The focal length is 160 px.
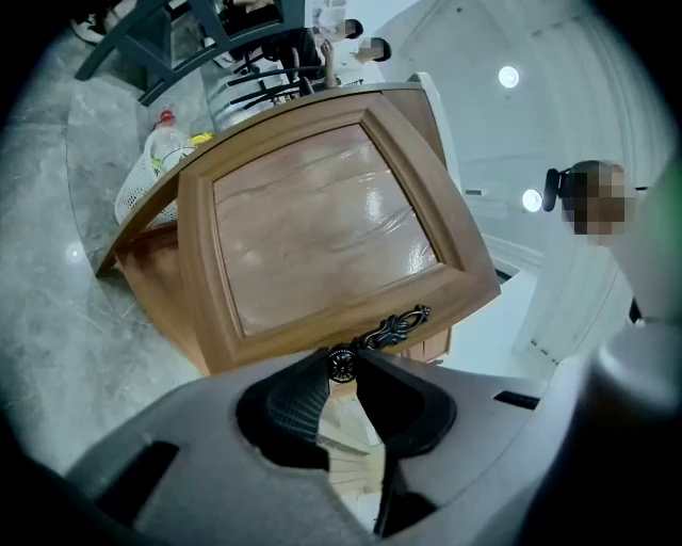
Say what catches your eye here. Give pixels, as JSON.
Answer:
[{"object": "bottle", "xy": [161, 161]}, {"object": "ornate dark handle", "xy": [392, 326]}]

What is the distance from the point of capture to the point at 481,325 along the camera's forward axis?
220.3 centimetres

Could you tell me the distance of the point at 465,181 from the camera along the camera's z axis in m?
4.33

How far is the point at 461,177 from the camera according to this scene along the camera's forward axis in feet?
14.32

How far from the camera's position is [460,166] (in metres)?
4.19

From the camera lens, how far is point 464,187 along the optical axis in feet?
14.55

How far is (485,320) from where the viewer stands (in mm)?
2234
